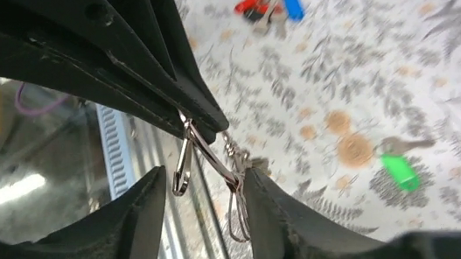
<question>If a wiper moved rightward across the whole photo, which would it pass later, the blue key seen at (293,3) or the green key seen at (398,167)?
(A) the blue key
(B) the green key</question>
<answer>B</answer>
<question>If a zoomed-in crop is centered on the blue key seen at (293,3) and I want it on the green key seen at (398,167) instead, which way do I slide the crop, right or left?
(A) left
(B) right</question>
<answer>B</answer>
